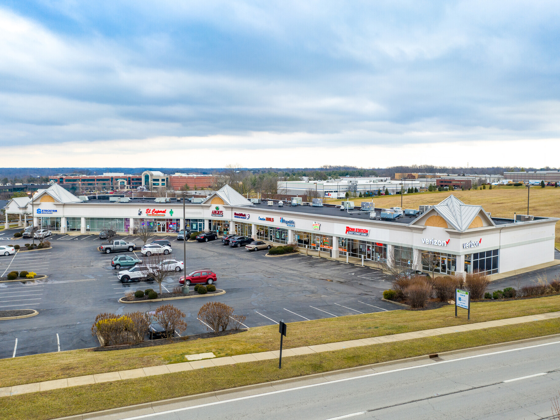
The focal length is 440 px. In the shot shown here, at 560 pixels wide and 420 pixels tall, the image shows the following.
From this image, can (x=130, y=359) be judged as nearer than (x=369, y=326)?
Yes

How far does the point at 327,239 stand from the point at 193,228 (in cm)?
2840

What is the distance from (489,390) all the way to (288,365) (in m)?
7.61

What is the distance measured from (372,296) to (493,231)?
17.1 metres

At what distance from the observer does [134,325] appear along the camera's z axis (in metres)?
22.4

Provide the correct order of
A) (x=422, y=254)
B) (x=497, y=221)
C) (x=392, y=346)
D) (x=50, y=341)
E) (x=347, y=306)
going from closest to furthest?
(x=392, y=346) → (x=50, y=341) → (x=347, y=306) → (x=422, y=254) → (x=497, y=221)

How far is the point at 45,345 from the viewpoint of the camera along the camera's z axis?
23689 millimetres

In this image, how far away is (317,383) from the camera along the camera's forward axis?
17.1m

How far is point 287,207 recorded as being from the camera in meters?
71.9

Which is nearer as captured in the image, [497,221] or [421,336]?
[421,336]

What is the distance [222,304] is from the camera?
2415 centimetres

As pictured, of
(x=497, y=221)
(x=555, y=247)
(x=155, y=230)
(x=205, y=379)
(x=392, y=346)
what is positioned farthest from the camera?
(x=155, y=230)

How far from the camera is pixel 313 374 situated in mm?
17781

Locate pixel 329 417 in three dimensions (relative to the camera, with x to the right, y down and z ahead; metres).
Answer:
(1.59, 6.64, 14.23)

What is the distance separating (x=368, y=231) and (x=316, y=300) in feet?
61.1

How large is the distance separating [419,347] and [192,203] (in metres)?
61.7

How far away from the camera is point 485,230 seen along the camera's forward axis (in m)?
43.1

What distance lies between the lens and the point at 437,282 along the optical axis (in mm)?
32742

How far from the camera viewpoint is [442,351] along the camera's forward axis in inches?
795

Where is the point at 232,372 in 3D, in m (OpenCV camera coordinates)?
(-1.87, 6.41, 17.57)

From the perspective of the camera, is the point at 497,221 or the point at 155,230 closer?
the point at 497,221

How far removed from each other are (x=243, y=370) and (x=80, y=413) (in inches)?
237

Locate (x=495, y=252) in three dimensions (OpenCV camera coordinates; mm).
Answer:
(21962, 4286, 45032)
